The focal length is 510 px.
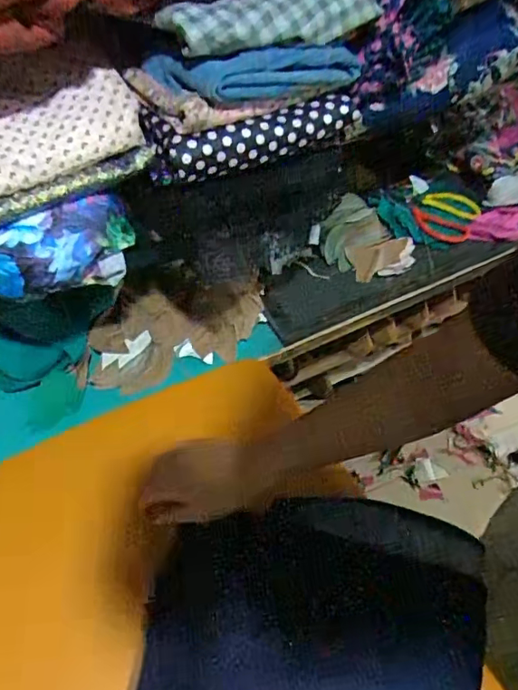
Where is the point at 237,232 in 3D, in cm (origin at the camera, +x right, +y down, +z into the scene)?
(-3.0, -15.8, 71.2)

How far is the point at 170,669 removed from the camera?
0.423m

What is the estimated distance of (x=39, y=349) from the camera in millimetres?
778

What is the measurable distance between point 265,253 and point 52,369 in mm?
373

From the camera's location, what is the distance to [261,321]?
817 millimetres

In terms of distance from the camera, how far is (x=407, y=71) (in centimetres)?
62.4

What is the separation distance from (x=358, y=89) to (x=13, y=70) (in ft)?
1.248

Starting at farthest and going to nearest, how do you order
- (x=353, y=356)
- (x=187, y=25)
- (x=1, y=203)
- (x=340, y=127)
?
1. (x=353, y=356)
2. (x=340, y=127)
3. (x=1, y=203)
4. (x=187, y=25)

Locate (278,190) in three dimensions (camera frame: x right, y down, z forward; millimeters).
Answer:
(25, -199, 658)

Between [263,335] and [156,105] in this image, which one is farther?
[263,335]

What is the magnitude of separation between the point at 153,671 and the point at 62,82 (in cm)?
58.2

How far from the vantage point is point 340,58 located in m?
0.560

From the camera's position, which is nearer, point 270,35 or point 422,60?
point 270,35

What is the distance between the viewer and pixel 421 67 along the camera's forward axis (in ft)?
2.177

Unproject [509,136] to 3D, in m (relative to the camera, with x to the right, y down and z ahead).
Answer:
(0.501, -0.419, 1.033)

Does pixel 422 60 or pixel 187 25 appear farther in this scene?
pixel 422 60

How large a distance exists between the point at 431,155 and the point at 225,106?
695 mm

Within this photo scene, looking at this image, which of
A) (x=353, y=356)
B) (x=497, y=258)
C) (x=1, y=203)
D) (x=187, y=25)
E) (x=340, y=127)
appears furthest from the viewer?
(x=353, y=356)

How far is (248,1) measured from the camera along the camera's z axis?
48.9 cm

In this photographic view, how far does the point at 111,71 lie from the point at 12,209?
178mm

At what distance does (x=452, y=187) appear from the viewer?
3.170 feet

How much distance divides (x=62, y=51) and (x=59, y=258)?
0.201m

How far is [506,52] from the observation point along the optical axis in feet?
2.250
